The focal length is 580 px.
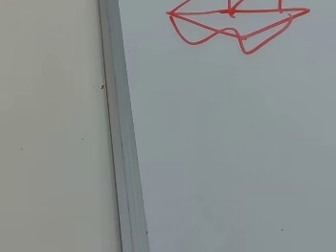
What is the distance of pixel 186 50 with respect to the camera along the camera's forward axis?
0.497m

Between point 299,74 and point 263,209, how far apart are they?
13.7cm

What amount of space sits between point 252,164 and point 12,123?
0.181m

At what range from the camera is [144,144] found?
17.09 inches

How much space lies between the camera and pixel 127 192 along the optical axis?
0.408m

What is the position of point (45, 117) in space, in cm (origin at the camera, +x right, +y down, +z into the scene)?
(-9.4, -0.7, 43.9)

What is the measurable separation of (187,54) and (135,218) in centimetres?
16.3

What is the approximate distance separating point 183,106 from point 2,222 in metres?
0.165

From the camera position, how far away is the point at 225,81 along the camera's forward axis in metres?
0.479

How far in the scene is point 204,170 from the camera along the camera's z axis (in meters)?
0.425

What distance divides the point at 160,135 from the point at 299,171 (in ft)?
0.344

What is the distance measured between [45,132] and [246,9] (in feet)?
0.729

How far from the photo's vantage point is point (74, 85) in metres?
0.461

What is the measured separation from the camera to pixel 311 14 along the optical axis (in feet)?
1.773

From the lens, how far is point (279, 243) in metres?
0.398

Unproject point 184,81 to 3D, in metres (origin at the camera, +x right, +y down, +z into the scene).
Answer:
(0.013, -0.036, 0.475)

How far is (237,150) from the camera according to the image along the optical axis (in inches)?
17.30

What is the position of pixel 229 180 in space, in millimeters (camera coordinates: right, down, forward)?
(44, 39, 423)
